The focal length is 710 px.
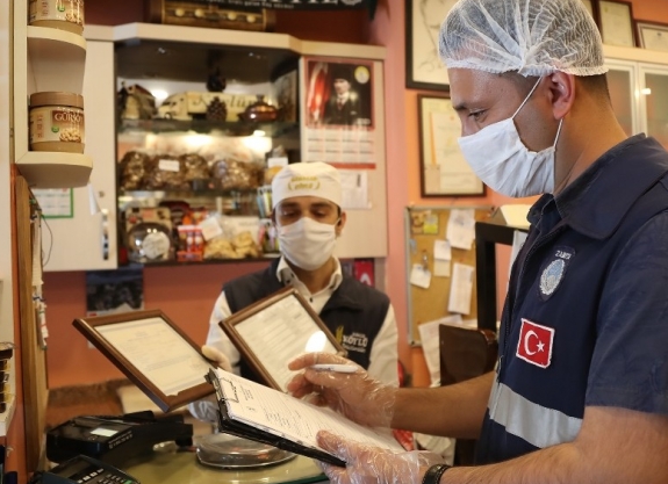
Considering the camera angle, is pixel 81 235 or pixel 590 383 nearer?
pixel 590 383

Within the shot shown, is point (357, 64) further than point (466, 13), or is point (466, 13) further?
point (357, 64)

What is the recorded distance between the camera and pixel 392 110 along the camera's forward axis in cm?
388

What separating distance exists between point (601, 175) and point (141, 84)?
306cm

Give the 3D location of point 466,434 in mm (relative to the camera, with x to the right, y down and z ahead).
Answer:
(322, 469, 1700)

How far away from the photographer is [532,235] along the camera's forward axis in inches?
56.6

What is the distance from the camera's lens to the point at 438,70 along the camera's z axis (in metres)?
3.79

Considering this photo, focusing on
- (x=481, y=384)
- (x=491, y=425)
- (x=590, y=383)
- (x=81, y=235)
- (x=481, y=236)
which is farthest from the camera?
(x=81, y=235)

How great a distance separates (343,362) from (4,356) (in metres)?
0.80

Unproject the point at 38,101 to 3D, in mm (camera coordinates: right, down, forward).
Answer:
(-684, -326, 1664)

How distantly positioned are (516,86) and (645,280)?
484mm

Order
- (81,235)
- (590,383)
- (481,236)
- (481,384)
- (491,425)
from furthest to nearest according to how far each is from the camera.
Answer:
(81,235) > (481,236) > (481,384) > (491,425) > (590,383)

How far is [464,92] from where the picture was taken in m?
1.36

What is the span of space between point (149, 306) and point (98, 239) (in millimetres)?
555

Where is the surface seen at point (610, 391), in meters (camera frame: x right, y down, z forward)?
(0.38, 0.21, 0.96)

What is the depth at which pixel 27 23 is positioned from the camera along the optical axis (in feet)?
5.34

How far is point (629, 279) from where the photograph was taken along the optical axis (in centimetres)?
99

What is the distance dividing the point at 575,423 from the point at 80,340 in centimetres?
307

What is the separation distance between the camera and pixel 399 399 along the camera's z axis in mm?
1743

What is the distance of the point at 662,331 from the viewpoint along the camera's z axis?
0.94 metres

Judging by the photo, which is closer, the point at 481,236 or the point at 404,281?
the point at 481,236

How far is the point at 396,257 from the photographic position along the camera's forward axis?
12.7 feet

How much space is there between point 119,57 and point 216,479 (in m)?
2.57
